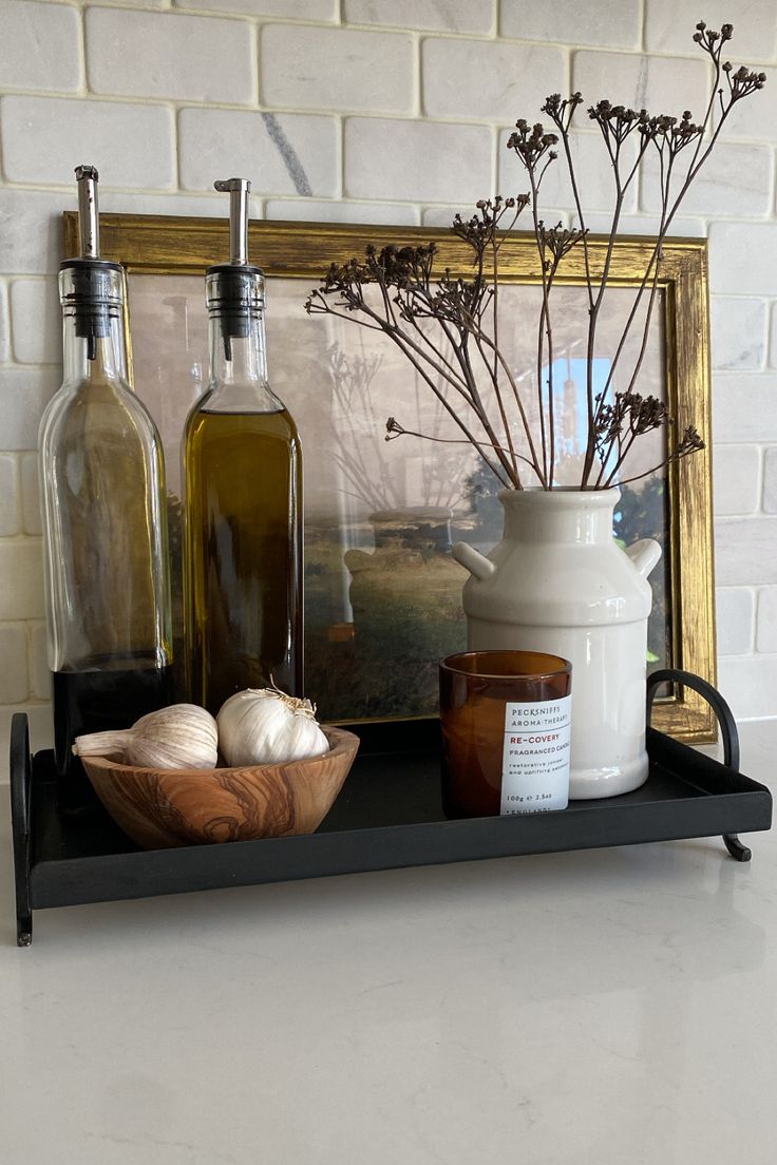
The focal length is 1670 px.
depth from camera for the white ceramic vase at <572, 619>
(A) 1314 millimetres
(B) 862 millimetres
B

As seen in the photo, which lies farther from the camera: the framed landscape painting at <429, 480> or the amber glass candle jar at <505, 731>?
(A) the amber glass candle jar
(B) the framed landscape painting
B

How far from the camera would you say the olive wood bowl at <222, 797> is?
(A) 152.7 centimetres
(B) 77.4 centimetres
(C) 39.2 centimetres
B

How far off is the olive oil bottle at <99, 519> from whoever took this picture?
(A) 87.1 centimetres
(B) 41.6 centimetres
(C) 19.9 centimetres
A

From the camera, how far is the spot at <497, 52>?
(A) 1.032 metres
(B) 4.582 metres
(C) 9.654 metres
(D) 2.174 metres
A

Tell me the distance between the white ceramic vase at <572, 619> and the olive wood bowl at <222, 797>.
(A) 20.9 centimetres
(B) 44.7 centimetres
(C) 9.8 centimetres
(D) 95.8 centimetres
A

